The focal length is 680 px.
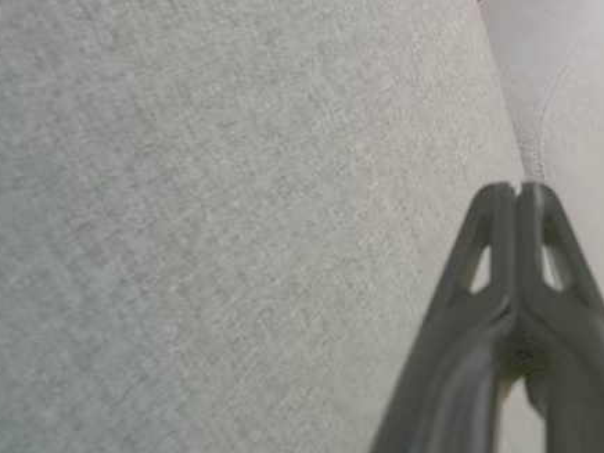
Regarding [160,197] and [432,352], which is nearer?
[432,352]

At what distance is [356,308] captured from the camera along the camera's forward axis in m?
0.22

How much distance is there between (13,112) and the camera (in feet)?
0.46

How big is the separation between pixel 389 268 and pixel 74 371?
11.7cm

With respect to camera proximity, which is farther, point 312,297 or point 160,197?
point 312,297

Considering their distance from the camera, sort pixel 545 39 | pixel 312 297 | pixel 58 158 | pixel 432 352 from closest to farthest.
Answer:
pixel 432 352
pixel 58 158
pixel 312 297
pixel 545 39

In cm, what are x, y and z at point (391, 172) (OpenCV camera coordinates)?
(3.1, -1.9, 24.7)

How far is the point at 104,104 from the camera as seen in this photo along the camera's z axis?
0.507ft

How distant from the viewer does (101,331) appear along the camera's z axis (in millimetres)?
152

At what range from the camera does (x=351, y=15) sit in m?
0.23

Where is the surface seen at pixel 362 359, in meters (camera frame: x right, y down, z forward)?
(0.019, 0.041, 0.221)

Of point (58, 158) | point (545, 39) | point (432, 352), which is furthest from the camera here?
point (545, 39)

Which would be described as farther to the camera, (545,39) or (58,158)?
(545,39)

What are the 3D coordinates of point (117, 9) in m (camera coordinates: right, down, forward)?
(-0.039, -0.047, 0.159)

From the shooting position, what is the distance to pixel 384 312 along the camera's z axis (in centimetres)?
23.4

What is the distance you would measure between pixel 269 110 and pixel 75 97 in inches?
2.26

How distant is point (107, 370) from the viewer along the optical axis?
15.3cm

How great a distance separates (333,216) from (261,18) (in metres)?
0.06

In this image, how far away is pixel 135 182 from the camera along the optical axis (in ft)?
0.52

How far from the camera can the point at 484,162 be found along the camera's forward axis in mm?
332

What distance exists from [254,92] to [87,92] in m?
0.05

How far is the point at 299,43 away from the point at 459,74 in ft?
0.46

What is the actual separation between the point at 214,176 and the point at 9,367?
0.06 m
